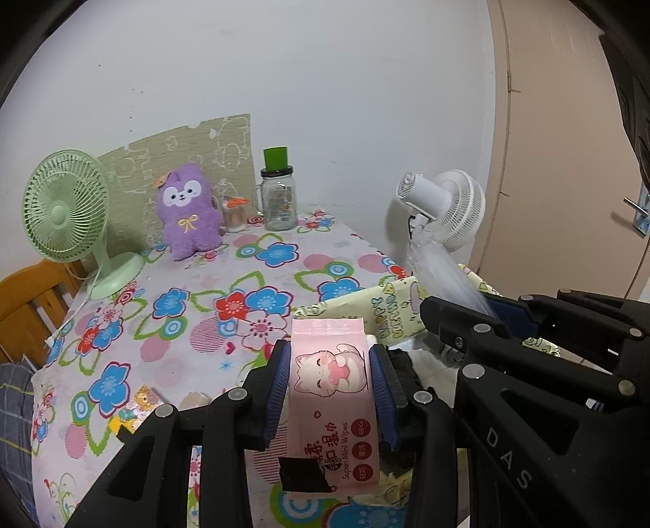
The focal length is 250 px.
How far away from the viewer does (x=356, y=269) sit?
42.2cm

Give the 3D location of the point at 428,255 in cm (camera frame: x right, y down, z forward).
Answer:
(5.3, -1.5, 12.4)

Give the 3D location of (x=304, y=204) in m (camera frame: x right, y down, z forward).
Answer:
(-0.068, -0.231, 0.698)

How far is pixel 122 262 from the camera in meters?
0.440

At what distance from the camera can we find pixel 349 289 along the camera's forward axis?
1.242 ft

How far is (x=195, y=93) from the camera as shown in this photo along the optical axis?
0.398 meters

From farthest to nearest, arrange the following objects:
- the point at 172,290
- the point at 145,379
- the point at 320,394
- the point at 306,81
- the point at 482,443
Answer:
the point at 306,81 > the point at 172,290 > the point at 145,379 > the point at 320,394 > the point at 482,443

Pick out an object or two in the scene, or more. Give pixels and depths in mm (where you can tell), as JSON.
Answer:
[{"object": "yellow fabric basket", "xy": [366, 309], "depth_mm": 221}, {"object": "flowered table", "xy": [183, 309], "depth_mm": 347}, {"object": "green desk fan", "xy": [65, 211]}, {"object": "small orange-lidded jar", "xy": [236, 215], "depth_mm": 546}, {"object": "purple plush toy", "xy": [189, 209], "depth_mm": 452}]

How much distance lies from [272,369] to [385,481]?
0.277 ft

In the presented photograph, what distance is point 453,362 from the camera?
21.9 centimetres

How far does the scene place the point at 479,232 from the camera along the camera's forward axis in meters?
1.096

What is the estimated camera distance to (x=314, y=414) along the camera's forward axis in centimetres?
10.0

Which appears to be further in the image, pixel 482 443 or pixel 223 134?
pixel 223 134

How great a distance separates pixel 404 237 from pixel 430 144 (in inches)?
15.21

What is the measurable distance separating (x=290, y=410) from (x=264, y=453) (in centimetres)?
13.7

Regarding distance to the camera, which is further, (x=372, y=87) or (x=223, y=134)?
(x=372, y=87)

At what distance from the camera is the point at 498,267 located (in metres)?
1.045

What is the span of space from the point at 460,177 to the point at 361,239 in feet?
1.441
